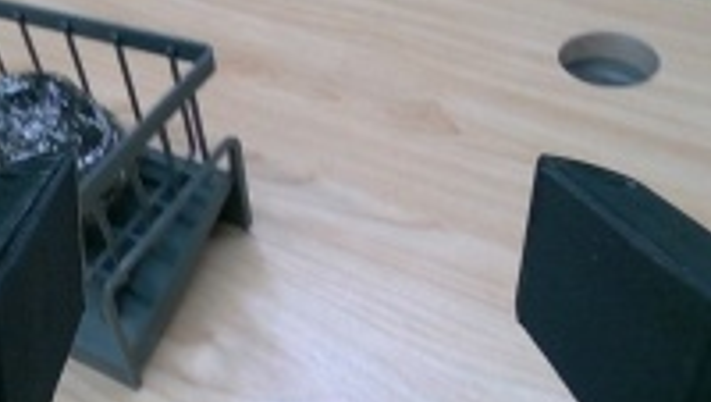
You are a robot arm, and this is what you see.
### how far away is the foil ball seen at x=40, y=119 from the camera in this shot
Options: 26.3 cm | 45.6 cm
26.3 cm

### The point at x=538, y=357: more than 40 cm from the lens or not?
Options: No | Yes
No

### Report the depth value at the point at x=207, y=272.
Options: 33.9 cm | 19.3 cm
33.9 cm

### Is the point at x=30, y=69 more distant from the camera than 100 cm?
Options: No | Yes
No

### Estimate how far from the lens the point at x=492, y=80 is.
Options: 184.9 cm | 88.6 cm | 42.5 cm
42.5 cm

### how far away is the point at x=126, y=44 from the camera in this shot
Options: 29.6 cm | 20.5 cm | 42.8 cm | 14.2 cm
29.6 cm

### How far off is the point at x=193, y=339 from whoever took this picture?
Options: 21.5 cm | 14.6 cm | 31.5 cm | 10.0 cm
31.5 cm

